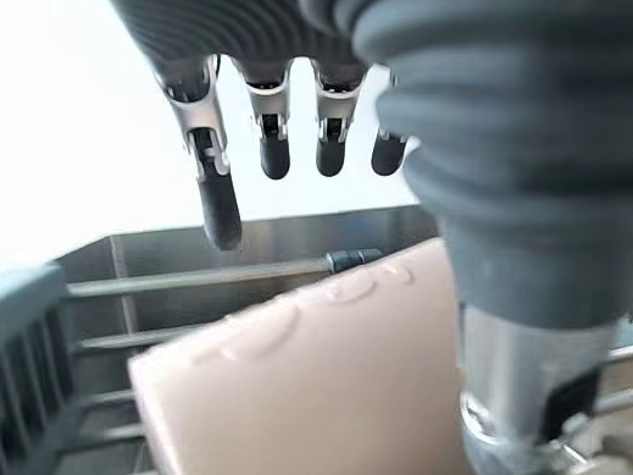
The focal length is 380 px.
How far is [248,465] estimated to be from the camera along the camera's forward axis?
0.068 m

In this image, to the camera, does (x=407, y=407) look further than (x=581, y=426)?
Yes

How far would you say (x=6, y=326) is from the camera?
5.50 inches

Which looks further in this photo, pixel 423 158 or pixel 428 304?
pixel 428 304

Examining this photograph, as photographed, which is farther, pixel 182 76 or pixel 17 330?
pixel 17 330

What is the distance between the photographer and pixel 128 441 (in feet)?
0.564

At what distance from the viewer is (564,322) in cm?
5.9

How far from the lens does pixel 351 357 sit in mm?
89

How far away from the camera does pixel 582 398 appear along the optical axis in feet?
0.214

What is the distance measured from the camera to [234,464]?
2.67 inches

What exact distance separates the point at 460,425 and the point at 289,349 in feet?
0.141

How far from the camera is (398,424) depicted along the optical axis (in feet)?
0.282

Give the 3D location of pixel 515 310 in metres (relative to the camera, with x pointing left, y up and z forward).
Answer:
(-0.033, -0.012, 0.061)

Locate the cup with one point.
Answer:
[307, 390]

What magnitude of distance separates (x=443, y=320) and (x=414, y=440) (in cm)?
3.1

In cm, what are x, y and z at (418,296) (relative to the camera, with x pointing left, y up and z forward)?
(-3.0, -1.7, 10.8)

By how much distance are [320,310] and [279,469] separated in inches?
1.57

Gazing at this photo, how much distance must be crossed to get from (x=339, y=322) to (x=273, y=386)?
0.024m
